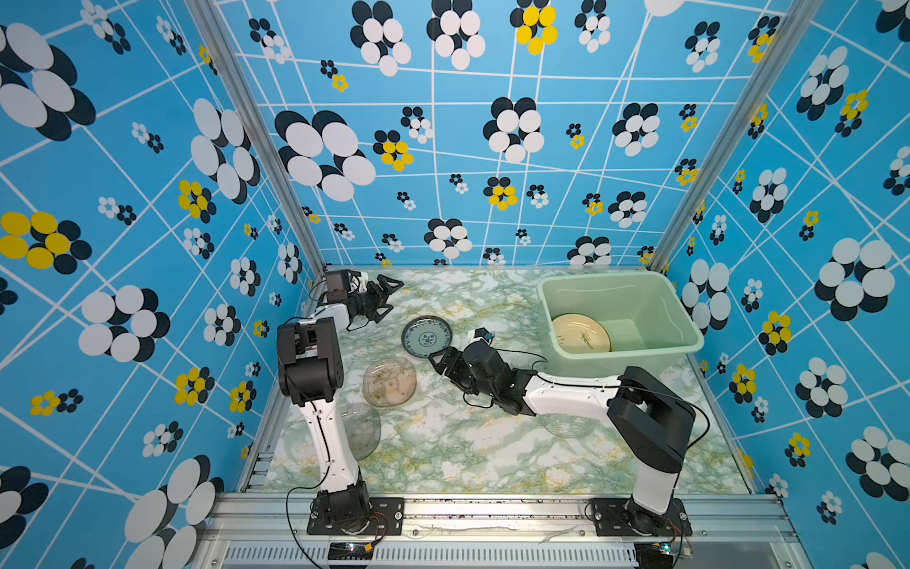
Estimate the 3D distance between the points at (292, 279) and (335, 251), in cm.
18.4
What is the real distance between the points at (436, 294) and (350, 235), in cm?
35.0
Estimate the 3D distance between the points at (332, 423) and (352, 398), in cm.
33.3
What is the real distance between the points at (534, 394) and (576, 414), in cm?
7.8
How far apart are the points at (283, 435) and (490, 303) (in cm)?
68.0
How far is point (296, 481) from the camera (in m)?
0.805
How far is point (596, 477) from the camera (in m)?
0.806
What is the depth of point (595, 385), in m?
0.543
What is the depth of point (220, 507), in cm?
78.5
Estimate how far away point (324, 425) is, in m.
0.605
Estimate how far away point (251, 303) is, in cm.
91.2
